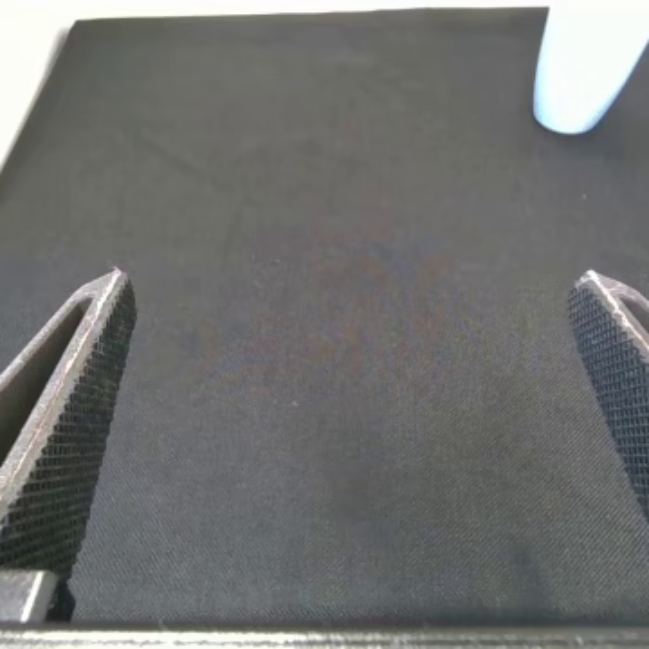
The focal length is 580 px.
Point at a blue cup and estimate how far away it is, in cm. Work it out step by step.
Location: (594, 65)
Opposite edges: (542, 33), (628, 78)
Span in pixels = √((628 − 542)² + (78 − 33)²) = 97 px
Physical span ≈ 7.2 cm
Distance = focal length × physical span / span in pixels = 580 × 7.2 / 97 = 43.1 cm
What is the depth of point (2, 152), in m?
0.513
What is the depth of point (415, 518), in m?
0.296
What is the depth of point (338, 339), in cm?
36.8
